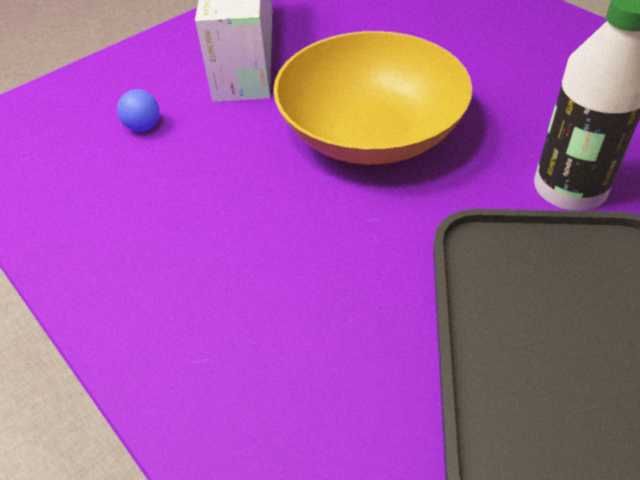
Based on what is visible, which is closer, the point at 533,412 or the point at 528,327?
the point at 533,412

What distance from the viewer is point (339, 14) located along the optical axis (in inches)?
29.53

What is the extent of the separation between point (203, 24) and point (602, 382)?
0.446 m

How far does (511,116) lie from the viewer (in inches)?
24.05

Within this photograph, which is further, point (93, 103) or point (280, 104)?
point (93, 103)

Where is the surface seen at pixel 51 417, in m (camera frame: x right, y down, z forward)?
(-0.584, 0.386, 1.375)

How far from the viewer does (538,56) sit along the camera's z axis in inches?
26.56

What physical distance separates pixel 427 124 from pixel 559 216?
155mm

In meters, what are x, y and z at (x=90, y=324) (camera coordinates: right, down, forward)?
(-0.172, 0.063, 0.473)

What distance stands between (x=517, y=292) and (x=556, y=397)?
0.086 metres

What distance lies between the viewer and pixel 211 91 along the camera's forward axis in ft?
2.091

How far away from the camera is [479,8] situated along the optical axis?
744 millimetres

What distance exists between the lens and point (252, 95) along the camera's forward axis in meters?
0.643

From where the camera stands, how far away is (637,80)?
0.435 m

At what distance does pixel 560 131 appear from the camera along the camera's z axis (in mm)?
487

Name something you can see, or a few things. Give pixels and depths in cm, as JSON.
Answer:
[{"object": "ball", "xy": [138, 110], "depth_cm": 59.2}]

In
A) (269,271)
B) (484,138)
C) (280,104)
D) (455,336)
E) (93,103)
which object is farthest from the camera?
(93,103)

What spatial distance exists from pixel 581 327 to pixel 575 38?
1.269 ft
